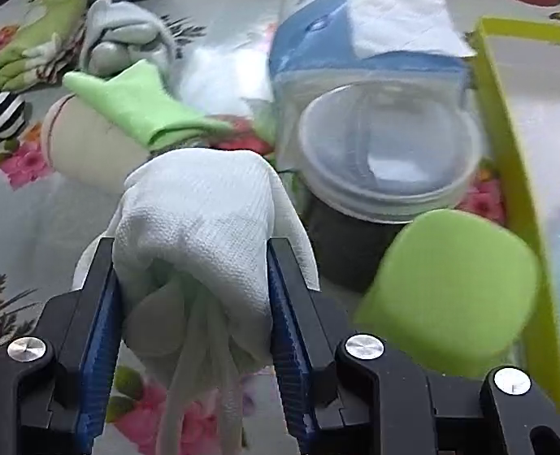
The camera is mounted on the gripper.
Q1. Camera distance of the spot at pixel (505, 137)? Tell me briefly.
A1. Roughly 9.1 inches.

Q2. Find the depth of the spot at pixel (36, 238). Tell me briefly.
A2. 8.9 inches.

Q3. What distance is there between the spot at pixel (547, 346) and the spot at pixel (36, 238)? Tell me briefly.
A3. Around 8.9 inches.

